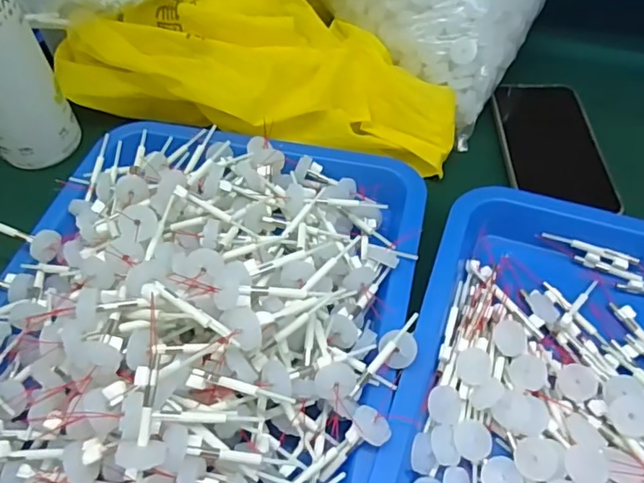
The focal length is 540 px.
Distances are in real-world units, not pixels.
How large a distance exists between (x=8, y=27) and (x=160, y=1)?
0.118 meters

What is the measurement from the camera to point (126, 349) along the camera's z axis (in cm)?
26.8

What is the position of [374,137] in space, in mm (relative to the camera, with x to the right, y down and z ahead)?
(43, -85, 440)

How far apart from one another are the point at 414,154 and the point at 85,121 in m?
0.298

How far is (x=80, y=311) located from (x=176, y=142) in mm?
188

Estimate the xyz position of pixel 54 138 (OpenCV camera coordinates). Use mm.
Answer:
(-224, -86, 448)

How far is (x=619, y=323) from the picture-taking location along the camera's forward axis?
34.7 cm

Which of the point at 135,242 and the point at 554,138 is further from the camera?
the point at 554,138

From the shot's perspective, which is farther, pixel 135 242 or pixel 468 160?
pixel 468 160

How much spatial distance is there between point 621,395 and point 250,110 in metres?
0.315

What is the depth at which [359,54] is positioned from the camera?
430 mm

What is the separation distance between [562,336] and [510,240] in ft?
0.257

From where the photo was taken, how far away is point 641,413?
0.295m

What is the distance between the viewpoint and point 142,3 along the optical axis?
1.436 ft

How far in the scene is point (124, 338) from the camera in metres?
0.271

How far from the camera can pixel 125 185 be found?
355mm

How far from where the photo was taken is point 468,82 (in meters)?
0.446

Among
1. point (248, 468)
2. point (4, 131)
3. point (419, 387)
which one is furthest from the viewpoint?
point (4, 131)

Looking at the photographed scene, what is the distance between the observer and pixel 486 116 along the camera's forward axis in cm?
47.9

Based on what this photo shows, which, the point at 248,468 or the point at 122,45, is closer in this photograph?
the point at 248,468

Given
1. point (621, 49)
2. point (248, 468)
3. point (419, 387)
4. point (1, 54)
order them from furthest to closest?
point (621, 49) > point (1, 54) > point (419, 387) > point (248, 468)

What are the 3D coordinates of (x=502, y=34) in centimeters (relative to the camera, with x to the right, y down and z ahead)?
(14.8, -17.1, 44.2)

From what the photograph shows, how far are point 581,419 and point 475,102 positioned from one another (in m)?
0.263
